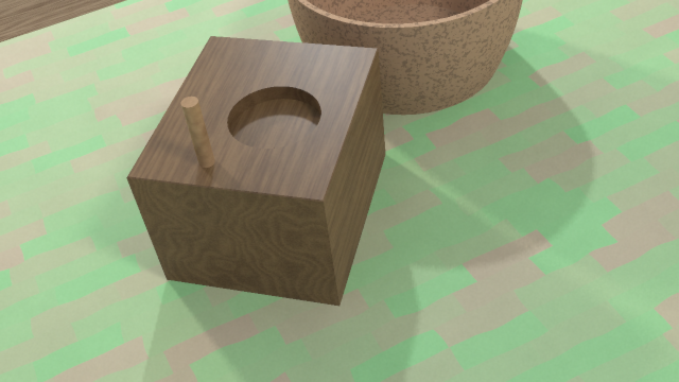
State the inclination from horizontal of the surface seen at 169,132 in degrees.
0
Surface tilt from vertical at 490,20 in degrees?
3
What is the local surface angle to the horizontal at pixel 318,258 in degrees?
90
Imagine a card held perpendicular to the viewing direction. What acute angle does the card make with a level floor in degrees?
44
